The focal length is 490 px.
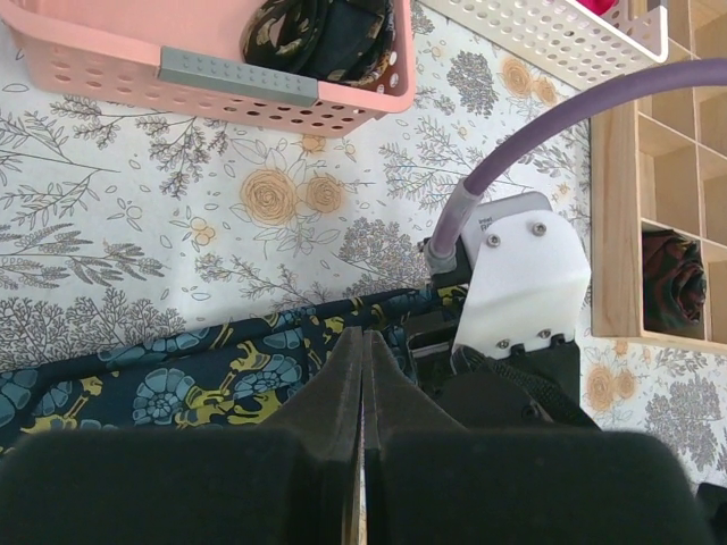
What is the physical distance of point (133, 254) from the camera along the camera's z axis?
0.287m

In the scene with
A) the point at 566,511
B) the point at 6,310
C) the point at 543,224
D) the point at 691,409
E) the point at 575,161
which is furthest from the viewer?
the point at 691,409

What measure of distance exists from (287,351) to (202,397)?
0.189ft

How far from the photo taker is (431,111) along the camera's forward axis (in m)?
0.412

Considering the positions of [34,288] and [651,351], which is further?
[651,351]

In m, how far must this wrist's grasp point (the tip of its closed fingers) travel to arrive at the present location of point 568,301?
0.104

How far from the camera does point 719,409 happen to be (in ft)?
1.875

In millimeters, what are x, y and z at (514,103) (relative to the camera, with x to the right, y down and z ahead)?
(144, -161, 464)

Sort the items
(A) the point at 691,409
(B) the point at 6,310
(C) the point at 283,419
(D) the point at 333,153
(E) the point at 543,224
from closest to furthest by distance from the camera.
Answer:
(C) the point at 283,419 < (E) the point at 543,224 < (B) the point at 6,310 < (D) the point at 333,153 < (A) the point at 691,409

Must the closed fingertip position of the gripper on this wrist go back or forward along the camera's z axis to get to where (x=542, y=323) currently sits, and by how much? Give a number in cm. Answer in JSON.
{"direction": "forward", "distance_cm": 6.5}

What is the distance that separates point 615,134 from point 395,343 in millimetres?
334

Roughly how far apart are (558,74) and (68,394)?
1.636ft

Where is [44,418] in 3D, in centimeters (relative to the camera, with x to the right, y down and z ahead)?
(-16.2, 7.4, 24.8)

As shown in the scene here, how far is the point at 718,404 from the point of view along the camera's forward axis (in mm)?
573

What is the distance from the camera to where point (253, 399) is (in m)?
0.301

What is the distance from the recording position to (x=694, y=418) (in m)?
0.545

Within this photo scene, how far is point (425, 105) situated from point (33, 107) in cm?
27.7

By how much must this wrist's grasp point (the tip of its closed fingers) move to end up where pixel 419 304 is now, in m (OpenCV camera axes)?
(0.041, 0.004, 0.214)

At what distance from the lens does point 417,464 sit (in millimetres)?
36

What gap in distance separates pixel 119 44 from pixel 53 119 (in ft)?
0.289

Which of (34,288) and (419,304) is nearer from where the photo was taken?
(34,288)

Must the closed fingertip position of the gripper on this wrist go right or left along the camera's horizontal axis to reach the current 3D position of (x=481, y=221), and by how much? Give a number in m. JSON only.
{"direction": "right", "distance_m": 0.049}

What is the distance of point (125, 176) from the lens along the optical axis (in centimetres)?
29.0

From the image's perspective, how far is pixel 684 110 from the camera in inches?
21.31

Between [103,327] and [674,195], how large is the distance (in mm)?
568

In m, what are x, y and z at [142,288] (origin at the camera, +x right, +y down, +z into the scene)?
(-0.129, 0.010, 0.286)

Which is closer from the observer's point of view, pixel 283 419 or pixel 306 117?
pixel 283 419
